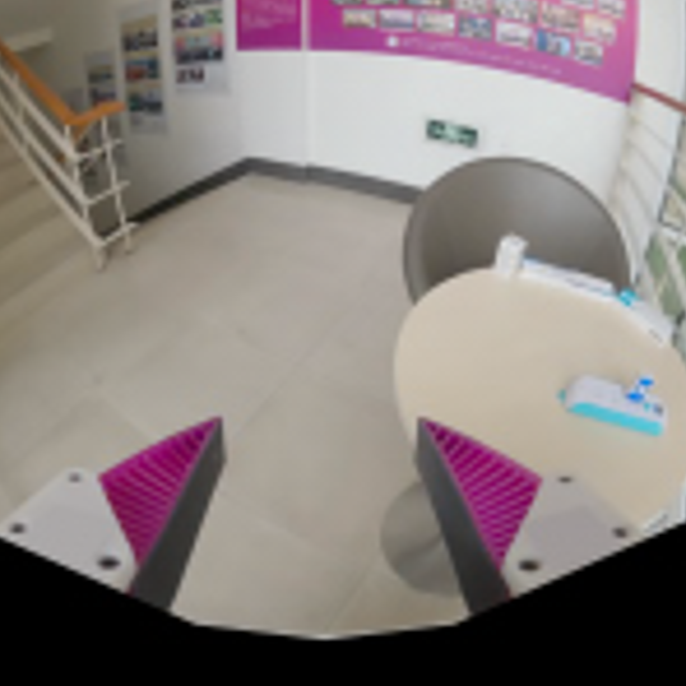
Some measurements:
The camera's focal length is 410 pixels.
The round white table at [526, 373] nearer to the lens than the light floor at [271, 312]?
Yes

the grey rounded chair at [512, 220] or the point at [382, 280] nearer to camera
The grey rounded chair at [512, 220] is closer to the camera.

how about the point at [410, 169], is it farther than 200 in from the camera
No

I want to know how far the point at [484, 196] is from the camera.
129.3 cm or so.

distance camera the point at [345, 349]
About 175.1 cm.

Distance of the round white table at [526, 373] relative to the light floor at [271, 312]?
It comes to 146.5 cm.

